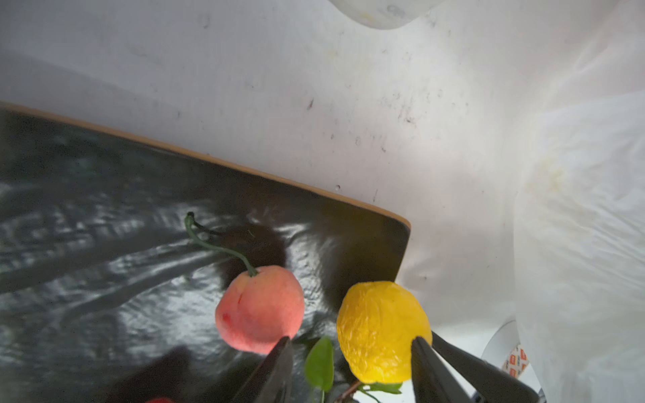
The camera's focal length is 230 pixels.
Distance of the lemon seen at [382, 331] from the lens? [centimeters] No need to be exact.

It's about 12 cm away.

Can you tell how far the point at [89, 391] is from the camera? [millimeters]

111 mm.

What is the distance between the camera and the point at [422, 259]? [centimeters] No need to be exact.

I'd estimate 21 cm.

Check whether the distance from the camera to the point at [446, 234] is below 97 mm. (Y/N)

N

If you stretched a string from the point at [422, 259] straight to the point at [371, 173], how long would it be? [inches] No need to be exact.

approx 4 in

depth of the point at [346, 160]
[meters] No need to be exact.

It's roughly 0.15 m from the lens.

